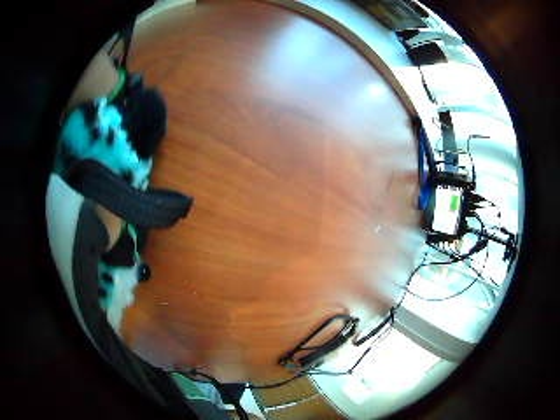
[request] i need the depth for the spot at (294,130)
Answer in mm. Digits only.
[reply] 84
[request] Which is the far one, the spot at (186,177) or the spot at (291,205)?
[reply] spot at (291,205)
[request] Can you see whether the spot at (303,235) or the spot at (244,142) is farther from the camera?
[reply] spot at (303,235)
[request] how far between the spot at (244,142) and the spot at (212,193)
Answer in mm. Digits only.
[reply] 34
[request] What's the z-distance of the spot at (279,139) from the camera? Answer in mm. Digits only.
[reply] 80
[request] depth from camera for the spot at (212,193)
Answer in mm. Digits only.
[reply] 67
